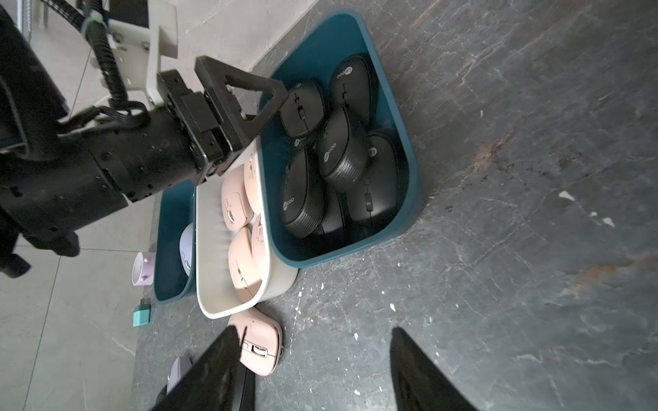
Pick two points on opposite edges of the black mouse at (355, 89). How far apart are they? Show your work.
True size ≈ 5.7 cm
Edge pixels: (330, 86), (378, 92)
Size in the image = √((378 − 330)² + (92 − 86)²) = 48 px
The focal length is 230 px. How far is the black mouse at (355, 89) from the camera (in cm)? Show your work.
Distance = focal length × true size ÷ size in the image = 230 × 5.7 ÷ 48 = 27.3 cm
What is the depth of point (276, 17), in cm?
42.5
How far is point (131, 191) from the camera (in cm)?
15.9
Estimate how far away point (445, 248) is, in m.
0.20
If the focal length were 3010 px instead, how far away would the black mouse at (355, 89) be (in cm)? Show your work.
Distance = focal length × true size ÷ size in the image = 3010 × 5.7 ÷ 48 = 357.4 cm
